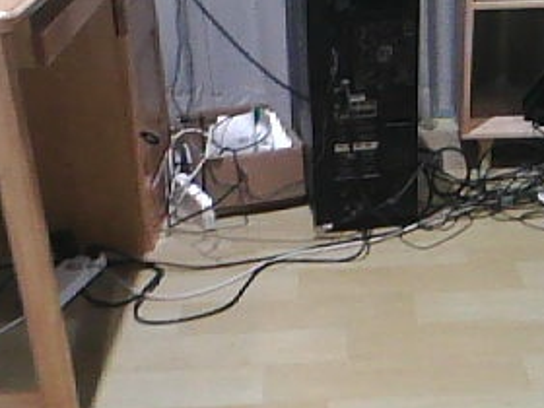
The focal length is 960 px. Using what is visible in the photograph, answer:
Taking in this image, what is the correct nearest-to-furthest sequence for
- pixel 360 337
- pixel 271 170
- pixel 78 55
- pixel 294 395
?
pixel 294 395 → pixel 360 337 → pixel 78 55 → pixel 271 170

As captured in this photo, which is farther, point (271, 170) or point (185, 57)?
point (185, 57)

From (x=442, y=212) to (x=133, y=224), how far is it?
755 mm

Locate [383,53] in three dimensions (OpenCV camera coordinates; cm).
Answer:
(24.9, -33.1, 212.9)

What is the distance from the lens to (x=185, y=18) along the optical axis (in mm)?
2782

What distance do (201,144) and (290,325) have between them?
72.2cm

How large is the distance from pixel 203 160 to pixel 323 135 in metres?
0.347

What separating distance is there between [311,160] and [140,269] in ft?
1.548

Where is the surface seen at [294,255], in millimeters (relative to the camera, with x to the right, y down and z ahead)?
(53, 120, 2207)

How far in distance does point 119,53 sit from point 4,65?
2.519 feet

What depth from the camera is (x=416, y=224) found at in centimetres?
231.2

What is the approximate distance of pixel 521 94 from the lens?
276.8cm

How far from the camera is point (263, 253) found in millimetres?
2228

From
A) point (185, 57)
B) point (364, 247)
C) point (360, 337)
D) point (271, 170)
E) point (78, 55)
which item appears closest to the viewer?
point (360, 337)

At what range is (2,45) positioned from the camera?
1.312m

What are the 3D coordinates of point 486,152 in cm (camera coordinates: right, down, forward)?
(59.3, -14.1, 261.6)

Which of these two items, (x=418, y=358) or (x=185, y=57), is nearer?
(x=418, y=358)

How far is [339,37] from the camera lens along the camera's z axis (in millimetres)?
2108

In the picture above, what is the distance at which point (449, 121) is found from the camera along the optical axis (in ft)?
9.527

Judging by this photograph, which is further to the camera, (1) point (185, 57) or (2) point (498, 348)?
(1) point (185, 57)

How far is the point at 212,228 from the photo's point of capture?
7.774 ft

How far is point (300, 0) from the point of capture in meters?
2.170

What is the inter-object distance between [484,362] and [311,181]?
0.726 m
